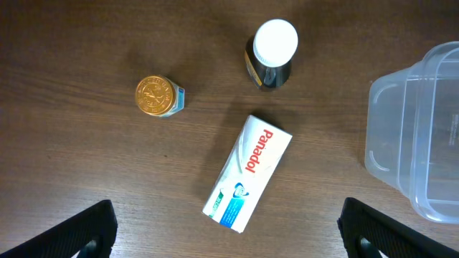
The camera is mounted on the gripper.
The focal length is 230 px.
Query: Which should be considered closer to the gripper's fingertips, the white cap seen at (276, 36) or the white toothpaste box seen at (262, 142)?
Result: the white cap
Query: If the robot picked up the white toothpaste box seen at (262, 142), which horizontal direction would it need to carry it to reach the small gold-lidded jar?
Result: left
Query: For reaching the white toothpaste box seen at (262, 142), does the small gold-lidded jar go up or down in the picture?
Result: down
